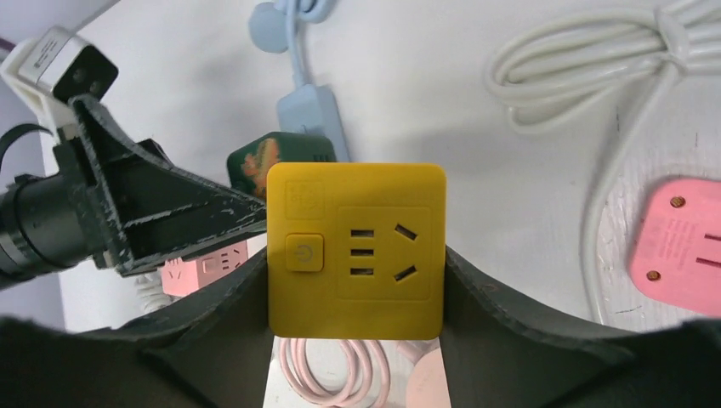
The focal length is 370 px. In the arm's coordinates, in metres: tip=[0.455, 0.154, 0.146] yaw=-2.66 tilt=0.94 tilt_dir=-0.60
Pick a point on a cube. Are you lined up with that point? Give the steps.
Cube: at (355, 246)
Where the gripper would land if lowered vertically: (357, 246)
Offset right in the image: about 0.017 m
Offset up in the image: about 0.007 m
Image right, in the arm's axes = (cos(yaw), sin(yaw)) = (cos(-2.66), sin(-2.66)) = (-0.886, -0.463)
Image up, in the arm's axes = (-sin(yaw), cos(yaw)) = (0.463, -0.886)
Move = offset right * image right + offset up * image up = 0.017 * (-0.886, -0.463) + 0.007 * (0.463, -0.886) = (-0.012, -0.014) m
Goal = tip + move = (0.455, 0.154) + (-0.012, -0.014) = (0.443, 0.140) m
Length of the move = sqrt((-0.012)^2 + (-0.014)^2) = 0.018 m
Lined up (within 0.02 m)? 0.018 < 0.02, so yes
